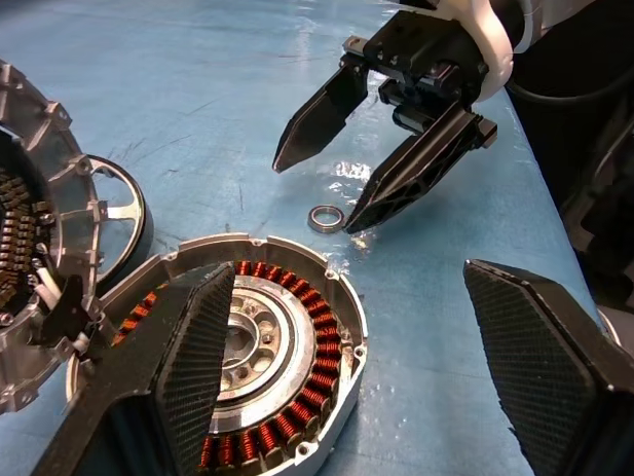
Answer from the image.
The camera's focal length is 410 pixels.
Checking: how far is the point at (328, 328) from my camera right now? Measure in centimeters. 14.1
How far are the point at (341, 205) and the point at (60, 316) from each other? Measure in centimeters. 15.0
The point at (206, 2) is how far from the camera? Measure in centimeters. 56.6
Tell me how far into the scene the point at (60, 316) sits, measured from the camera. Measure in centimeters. 11.9
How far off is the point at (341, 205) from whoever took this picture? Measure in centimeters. 23.2
